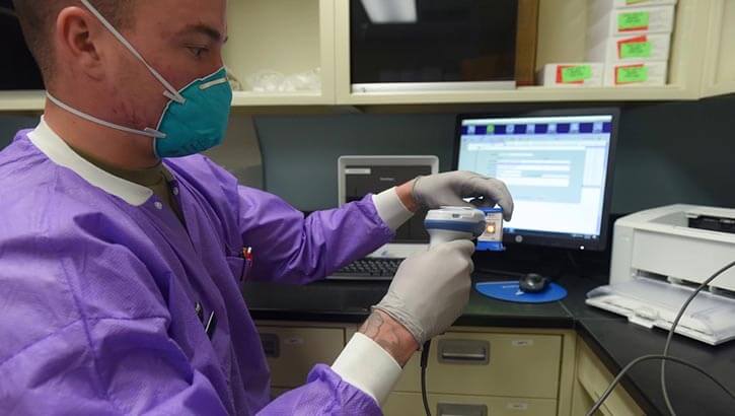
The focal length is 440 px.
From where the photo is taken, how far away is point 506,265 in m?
1.39

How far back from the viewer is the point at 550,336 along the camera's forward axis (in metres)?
1.02

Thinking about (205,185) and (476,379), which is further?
(476,379)

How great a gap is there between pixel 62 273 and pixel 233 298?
341 millimetres

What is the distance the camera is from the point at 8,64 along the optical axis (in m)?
1.38

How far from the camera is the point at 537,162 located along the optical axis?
1229mm

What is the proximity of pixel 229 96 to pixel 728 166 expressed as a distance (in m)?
1.55

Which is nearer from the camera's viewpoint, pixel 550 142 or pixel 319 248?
pixel 319 248

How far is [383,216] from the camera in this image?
3.32ft

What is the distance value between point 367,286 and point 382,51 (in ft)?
2.16

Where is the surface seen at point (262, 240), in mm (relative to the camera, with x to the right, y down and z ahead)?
(-237, 74, 982)

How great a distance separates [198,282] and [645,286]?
0.98 meters

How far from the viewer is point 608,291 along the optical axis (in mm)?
1053

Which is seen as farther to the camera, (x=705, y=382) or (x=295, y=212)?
(x=295, y=212)

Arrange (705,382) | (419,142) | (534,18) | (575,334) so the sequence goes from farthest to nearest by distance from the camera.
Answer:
(419,142) > (534,18) > (575,334) > (705,382)

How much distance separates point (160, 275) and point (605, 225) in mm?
1051

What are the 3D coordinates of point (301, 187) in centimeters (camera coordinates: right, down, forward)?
(-25, -8, 165)

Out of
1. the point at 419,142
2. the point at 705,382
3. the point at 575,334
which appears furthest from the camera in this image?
the point at 419,142

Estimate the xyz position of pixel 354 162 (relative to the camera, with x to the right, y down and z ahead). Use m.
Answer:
(-0.04, -0.14, 1.35)

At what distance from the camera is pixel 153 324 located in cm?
47

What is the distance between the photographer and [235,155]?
1.59 metres

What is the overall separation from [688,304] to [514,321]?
1.14 ft

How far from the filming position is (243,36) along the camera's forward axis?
61.8 inches
